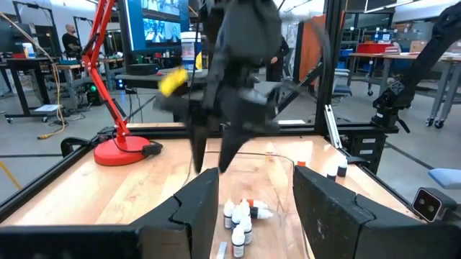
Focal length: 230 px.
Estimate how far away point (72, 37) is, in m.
3.87
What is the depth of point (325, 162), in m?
0.59
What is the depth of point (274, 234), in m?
0.37
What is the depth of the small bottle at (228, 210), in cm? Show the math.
Actual size ≈ 4.5 cm
Edges: (226, 227), (230, 200)
Apparent size = sqrt((230 - 226)^2 + (227 - 200)^2) = 27 px
Depth = focal length * actual size / apparent size = 230 * 4.5 / 27 = 38.3 cm
